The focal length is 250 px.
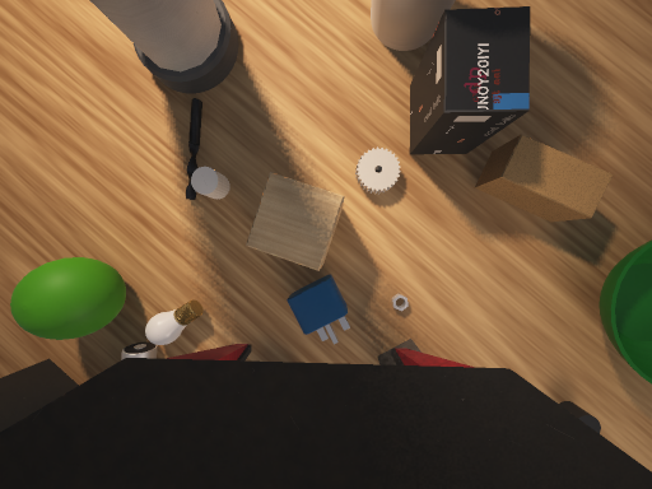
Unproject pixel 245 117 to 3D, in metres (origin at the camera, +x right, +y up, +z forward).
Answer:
(-0.076, 0.120, 0.232)

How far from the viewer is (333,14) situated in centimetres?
22.8

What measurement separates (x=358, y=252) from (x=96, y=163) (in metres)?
0.268

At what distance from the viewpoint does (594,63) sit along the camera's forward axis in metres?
0.217

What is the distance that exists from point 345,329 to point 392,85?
0.740 feet

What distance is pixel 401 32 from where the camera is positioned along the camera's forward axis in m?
0.203

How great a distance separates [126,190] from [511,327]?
0.383 meters

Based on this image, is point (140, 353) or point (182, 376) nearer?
point (182, 376)

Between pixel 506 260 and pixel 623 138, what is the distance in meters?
0.147

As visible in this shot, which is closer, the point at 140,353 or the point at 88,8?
the point at 140,353

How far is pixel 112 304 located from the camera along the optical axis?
0.205 m

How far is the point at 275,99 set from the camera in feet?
0.757

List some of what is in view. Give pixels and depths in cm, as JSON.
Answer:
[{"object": "bulb", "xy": [172, 322], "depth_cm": 21.2}, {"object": "nut", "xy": [403, 306], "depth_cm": 22.2}, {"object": "gear", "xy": [381, 164], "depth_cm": 21.3}, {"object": "cap", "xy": [210, 182], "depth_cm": 21.1}, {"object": "cube", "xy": [296, 220], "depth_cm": 17.4}, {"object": "box", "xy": [470, 79], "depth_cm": 15.0}]

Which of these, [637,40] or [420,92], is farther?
[637,40]

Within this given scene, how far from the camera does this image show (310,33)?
0.751 feet

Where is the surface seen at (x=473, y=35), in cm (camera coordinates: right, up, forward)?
(9.0, 12.8, 15.0)

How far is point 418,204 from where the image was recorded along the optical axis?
0.225 meters

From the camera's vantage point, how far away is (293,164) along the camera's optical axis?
230 mm
